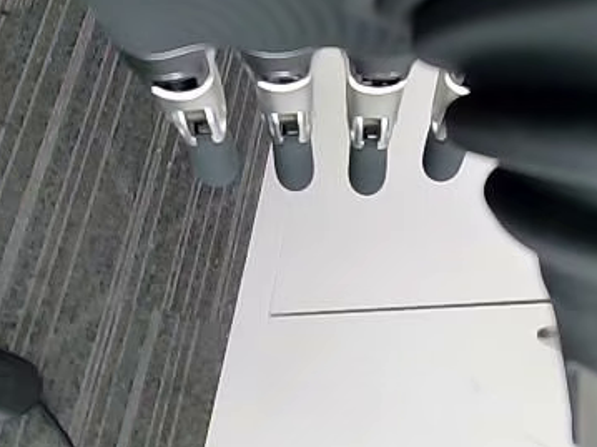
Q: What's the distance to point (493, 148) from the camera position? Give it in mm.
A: about 71 millimetres
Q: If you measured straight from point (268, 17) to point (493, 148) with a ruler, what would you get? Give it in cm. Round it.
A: about 4 centimetres
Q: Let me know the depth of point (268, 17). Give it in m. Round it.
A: about 0.09 metres
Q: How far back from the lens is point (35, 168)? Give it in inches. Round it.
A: about 27 inches
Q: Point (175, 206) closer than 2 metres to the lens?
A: yes
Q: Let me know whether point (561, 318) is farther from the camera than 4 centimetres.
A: yes
